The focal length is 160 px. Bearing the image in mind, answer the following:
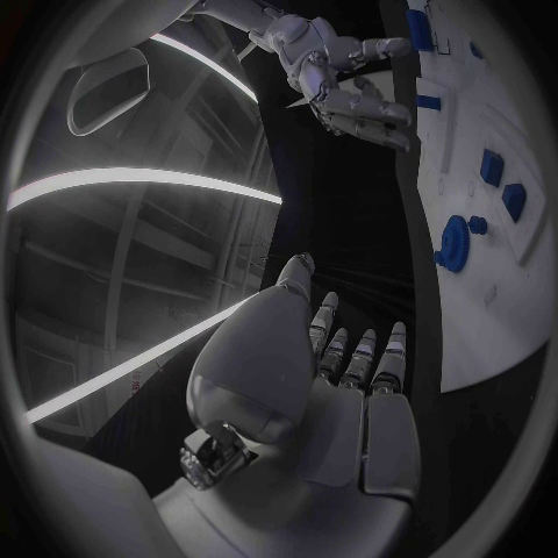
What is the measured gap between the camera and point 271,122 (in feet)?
4.435

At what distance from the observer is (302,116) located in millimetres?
1156

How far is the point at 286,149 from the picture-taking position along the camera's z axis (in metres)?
1.463
